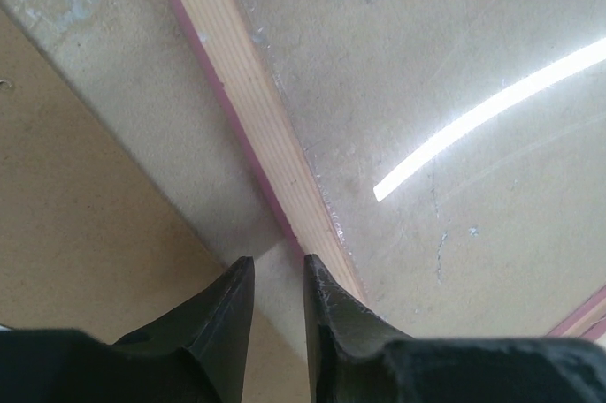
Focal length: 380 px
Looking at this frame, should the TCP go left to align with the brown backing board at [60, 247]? yes
